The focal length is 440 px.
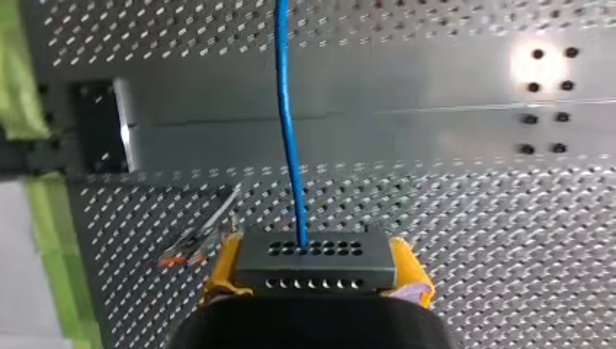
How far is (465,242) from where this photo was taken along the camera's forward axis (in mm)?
474

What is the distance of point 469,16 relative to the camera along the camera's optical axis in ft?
1.337

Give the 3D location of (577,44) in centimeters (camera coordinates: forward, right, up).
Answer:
(40.6, 24.8, 13.2)

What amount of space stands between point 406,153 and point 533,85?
134 mm

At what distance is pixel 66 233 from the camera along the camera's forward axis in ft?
1.699

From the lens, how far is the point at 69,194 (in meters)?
0.502

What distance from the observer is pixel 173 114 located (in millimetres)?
463

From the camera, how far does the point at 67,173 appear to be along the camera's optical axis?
0.495 m

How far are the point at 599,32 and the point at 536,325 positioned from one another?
31.2 centimetres

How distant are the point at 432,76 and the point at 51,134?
41.0 centimetres

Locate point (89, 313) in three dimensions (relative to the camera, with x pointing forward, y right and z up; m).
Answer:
(0.548, -0.275, -0.158)

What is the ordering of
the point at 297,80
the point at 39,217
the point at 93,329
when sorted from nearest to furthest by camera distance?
the point at 297,80, the point at 39,217, the point at 93,329

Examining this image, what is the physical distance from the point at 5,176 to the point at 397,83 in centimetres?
45.3

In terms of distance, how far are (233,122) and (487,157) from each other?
0.865ft

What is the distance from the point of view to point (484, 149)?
443 mm

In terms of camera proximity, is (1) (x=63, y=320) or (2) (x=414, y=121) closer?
(2) (x=414, y=121)

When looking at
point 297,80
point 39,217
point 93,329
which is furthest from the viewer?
point 93,329

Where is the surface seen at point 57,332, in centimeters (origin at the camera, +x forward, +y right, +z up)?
(56.2, -32.3, -18.6)

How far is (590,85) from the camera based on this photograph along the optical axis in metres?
0.415

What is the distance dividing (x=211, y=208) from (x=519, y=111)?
33.5 centimetres

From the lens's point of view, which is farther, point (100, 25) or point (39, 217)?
point (39, 217)

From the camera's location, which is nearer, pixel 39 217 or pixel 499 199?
pixel 499 199

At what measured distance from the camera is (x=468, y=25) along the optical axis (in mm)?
410
